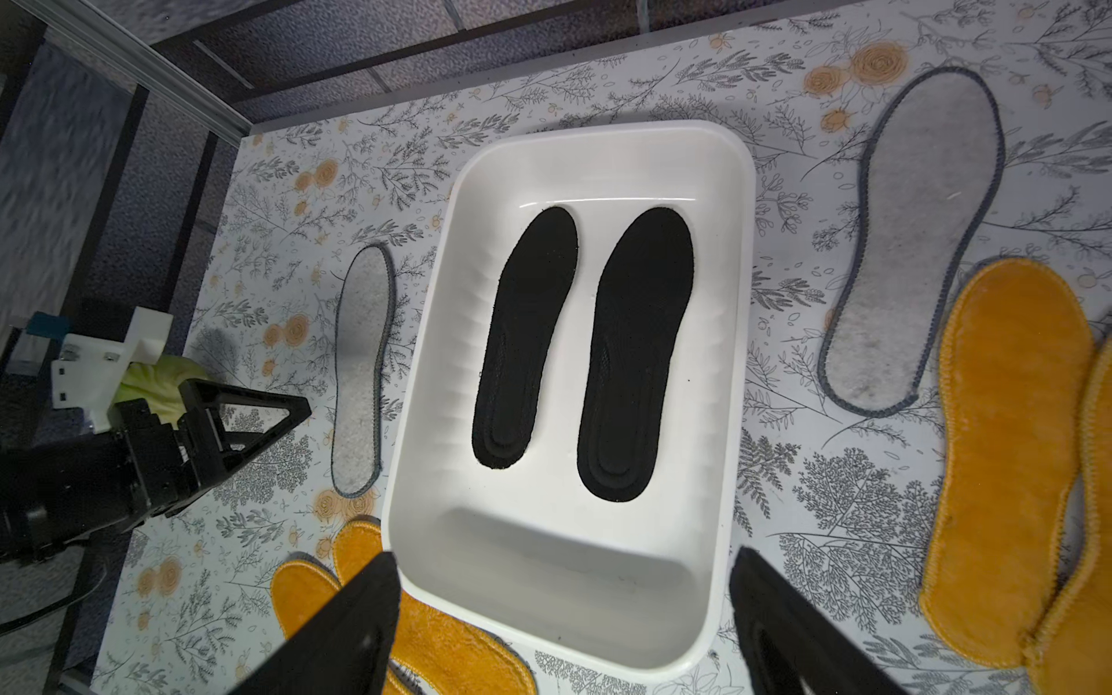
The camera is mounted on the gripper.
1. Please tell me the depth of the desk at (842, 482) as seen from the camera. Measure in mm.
272 mm.
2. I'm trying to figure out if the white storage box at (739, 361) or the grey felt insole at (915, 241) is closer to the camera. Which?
The white storage box.
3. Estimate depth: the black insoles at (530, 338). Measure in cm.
35 cm.
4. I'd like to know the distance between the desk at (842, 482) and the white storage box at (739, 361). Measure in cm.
12 cm.
